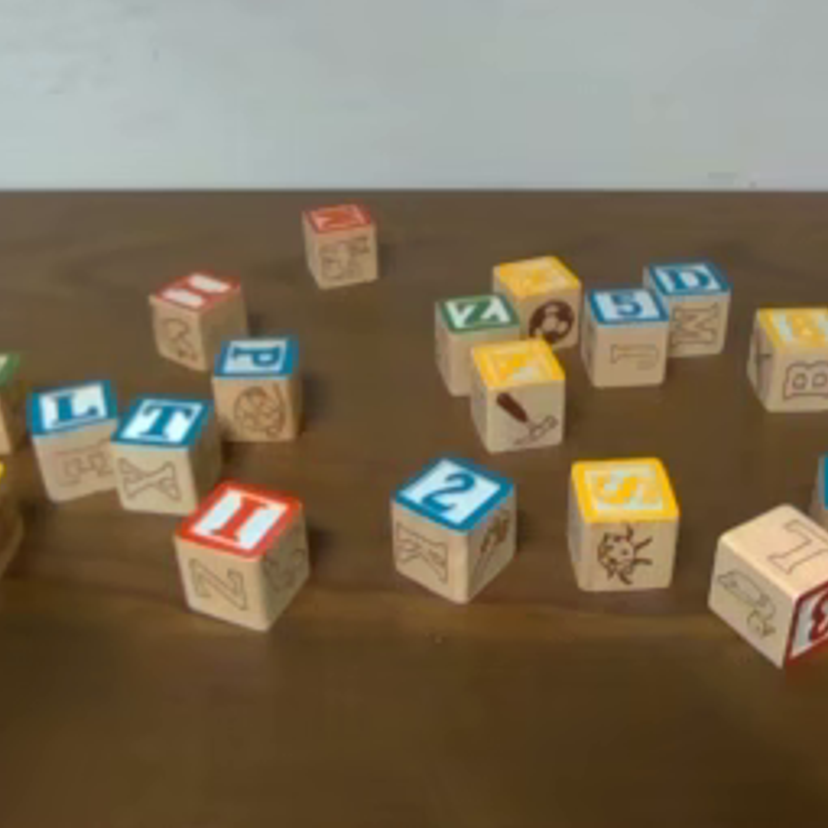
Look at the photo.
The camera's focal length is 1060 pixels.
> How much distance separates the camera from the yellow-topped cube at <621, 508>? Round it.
32 cm
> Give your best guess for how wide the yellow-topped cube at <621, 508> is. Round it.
3 cm
